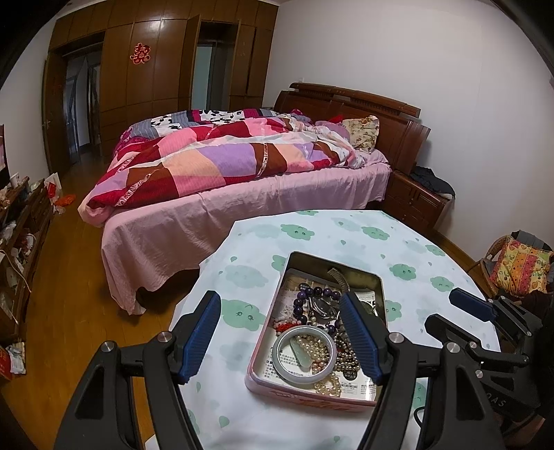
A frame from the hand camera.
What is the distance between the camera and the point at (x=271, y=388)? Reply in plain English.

It's about 15.9 centimetres away.

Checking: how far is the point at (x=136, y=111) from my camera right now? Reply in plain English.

Around 202.8 centimetres.

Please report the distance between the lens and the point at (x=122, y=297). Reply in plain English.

That's 67.4 centimetres.

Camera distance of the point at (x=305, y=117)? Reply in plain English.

198.1 centimetres.

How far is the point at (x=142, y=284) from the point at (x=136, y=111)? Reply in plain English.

Around 269.9 centimetres, point to point.

